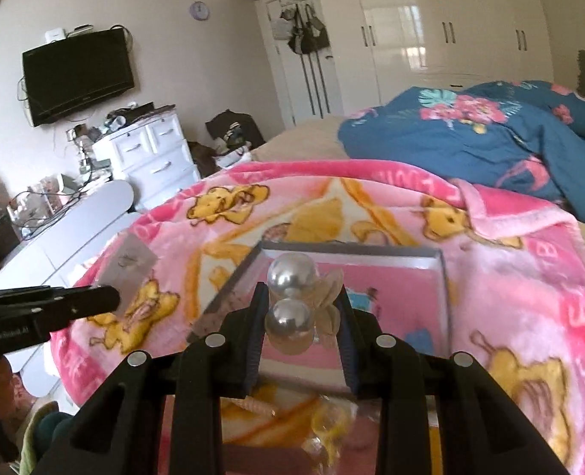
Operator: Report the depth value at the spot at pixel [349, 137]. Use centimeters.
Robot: 81.3 centimeters.
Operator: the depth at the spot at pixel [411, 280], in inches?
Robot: 13.9 inches.
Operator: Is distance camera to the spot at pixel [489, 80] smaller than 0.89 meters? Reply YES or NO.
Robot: NO.
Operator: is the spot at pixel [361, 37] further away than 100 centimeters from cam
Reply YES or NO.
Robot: YES.
